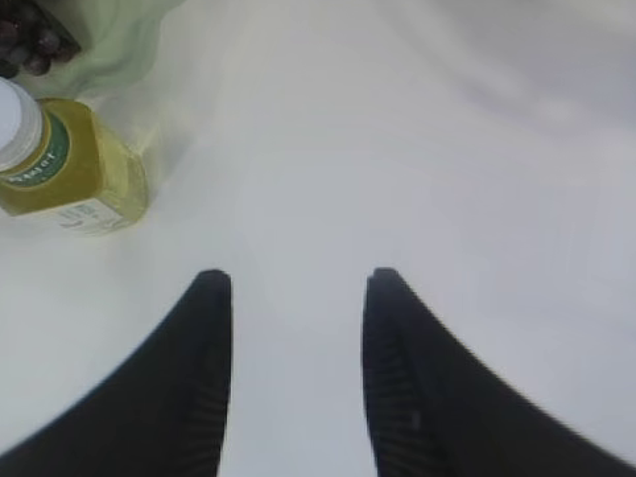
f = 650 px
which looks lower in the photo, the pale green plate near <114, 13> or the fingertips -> the fingertips
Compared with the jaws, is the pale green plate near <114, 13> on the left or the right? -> left
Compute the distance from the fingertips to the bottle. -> approx. 9.1 inches
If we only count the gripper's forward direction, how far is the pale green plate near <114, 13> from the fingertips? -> approx. 16.0 inches
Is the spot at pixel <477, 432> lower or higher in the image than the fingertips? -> lower
